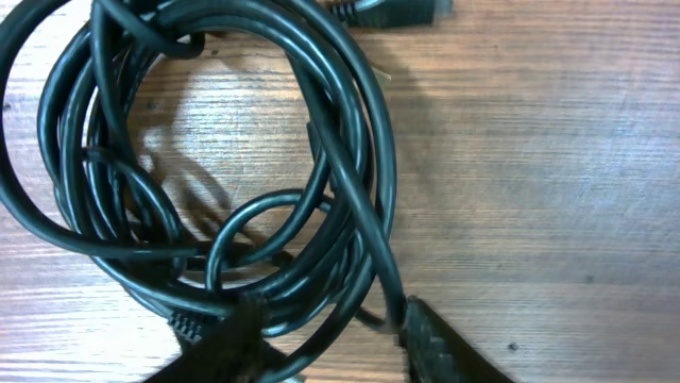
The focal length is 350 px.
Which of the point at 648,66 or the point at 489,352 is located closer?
the point at 648,66

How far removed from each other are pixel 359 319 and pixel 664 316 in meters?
0.139

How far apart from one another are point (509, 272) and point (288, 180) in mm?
105

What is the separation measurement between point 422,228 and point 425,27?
8.0 cm

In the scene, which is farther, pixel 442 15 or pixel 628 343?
pixel 628 343

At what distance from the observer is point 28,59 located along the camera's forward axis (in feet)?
0.444

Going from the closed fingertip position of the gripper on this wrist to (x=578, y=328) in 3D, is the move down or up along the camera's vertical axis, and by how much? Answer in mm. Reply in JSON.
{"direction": "down", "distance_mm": 28}

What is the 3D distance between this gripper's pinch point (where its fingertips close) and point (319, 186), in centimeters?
4.4

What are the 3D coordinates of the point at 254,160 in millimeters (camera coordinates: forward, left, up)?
(142, 36, 13)

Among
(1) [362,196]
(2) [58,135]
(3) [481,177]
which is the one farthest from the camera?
(3) [481,177]

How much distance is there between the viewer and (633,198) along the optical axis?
0.474 ft

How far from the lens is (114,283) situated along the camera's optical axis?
0.503ft

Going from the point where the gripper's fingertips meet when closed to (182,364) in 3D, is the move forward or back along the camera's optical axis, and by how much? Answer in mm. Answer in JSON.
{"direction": "back", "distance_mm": 36}

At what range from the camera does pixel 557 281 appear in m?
0.152

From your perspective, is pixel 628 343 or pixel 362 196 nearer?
pixel 362 196

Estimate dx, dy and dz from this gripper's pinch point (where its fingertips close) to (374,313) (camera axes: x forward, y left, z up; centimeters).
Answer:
(5.9, -1.6, -2.0)

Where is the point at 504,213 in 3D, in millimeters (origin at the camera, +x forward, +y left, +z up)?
(146, -70, -9)

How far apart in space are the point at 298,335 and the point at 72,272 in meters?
0.105

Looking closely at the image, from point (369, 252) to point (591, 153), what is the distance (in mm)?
111

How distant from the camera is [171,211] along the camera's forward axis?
128 millimetres

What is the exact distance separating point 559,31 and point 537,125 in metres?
0.036

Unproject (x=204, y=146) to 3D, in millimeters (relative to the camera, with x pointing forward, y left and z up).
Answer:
(141, 56, 19)

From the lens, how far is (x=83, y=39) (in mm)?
107

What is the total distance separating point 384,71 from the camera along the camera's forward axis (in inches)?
5.32

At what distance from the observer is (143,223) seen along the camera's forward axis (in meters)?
0.136

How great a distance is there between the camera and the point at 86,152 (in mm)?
119

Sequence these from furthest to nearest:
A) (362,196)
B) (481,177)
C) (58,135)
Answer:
(481,177), (58,135), (362,196)
